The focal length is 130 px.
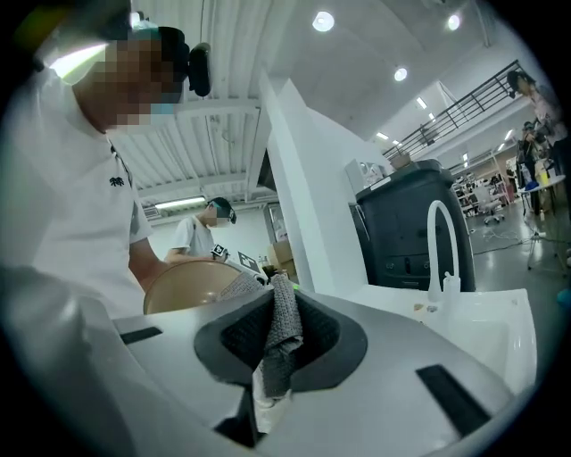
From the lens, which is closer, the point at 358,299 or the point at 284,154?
the point at 358,299

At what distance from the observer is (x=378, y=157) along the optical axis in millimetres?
2654

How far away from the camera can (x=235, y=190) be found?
3.372 m

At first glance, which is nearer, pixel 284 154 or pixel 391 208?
pixel 391 208

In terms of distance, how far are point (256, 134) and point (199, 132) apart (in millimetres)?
836

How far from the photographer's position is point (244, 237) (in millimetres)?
3557

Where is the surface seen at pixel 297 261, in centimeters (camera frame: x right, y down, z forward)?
(14.3, 45.0, 157.0)

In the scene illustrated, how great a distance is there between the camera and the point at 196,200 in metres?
2.731

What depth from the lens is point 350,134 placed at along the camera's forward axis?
8.196 feet

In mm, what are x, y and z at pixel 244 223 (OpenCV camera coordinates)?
(-1150, -22, 3631)

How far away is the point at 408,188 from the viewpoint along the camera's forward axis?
508 mm

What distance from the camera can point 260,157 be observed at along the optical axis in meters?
2.150

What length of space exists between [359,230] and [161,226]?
4412 mm

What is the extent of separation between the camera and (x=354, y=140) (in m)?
2.490

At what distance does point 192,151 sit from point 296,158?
2069mm

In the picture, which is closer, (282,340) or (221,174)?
(282,340)

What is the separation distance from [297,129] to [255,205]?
308.1 cm

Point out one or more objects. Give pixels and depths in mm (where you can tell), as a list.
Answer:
- bowl (186, 284)
- cloth (283, 333): 67 mm
